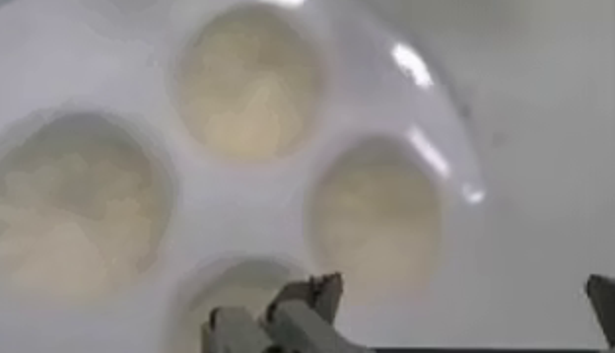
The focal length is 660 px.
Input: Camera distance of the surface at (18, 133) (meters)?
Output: 0.339 m
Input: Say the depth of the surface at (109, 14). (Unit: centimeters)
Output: 35.4 cm
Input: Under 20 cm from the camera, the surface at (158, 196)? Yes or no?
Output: No
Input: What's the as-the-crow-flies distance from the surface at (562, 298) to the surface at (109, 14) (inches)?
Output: 13.2 in
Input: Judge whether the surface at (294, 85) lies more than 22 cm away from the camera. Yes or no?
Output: Yes
